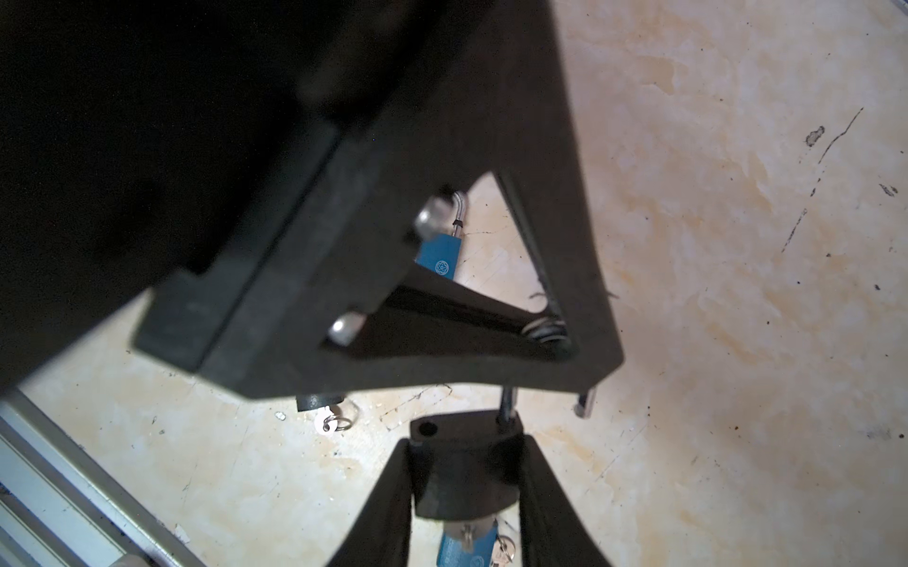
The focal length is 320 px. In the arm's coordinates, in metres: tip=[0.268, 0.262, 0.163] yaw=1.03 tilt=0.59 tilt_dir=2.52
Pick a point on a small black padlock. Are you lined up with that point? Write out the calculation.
Small black padlock: pixel (462, 476)
Where the gripper would land: (456, 458)
Error right in the picture ≈ 0.001 m
Error up in the picture ≈ 0.001 m
Picture right, in the arm's axes = (cos(yaw), sin(yaw)) = (cos(1.03), sin(1.03)) = (0.515, 0.857)
Picture up, in the arm's axes = (-sin(yaw), cos(yaw)) = (-0.857, 0.515)
Move = error right × picture right + error up × picture up = 0.001 × (0.515, 0.857) + 0.001 × (-0.857, 0.515) = (0.000, 0.001) m
Target = tip + move = (0.268, 0.262) + (0.000, 0.001) = (0.268, 0.263) m
Length of the move = √(0.000² + 0.001²) = 0.001 m
Lined up (within 0.02 m)? 0.001 < 0.02, so yes
